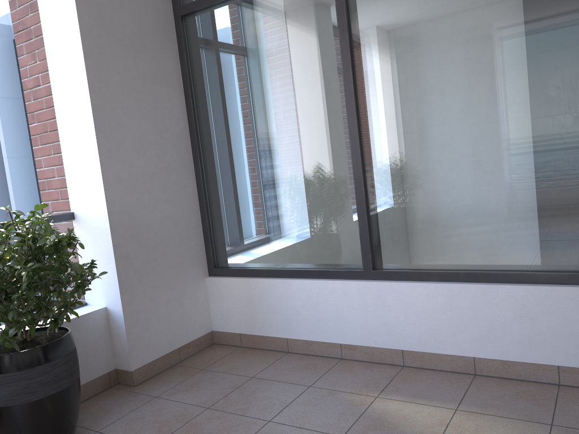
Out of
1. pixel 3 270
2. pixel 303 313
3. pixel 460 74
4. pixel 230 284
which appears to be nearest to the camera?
pixel 3 270

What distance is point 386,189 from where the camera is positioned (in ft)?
9.45

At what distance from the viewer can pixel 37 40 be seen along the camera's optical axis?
309cm

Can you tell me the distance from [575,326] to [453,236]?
2.33 feet

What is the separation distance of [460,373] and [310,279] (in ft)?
3.38

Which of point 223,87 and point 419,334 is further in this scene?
point 223,87

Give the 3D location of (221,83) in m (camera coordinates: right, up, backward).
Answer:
(-0.46, 0.91, -3.40)

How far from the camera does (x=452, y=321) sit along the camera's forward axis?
2723 millimetres

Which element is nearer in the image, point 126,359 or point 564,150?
point 564,150

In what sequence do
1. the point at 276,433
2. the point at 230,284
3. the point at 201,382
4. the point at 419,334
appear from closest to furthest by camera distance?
the point at 276,433 → the point at 419,334 → the point at 201,382 → the point at 230,284

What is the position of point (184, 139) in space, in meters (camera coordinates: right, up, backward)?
(-0.74, 0.55, -3.54)

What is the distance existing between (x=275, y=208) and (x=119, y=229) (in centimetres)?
99

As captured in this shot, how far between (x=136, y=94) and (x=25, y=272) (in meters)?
1.50

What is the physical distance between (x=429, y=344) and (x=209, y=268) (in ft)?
5.41

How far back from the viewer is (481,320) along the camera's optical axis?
264 cm

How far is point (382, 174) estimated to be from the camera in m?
2.88

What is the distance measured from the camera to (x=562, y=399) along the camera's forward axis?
234 centimetres

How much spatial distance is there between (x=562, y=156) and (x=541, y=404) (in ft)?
3.83

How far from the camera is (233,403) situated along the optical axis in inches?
106

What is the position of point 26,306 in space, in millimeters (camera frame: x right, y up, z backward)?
(-1229, -419, -2342)

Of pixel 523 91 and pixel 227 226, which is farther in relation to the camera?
pixel 227 226

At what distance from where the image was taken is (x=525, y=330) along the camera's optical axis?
8.30 ft

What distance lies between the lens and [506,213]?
2.56m
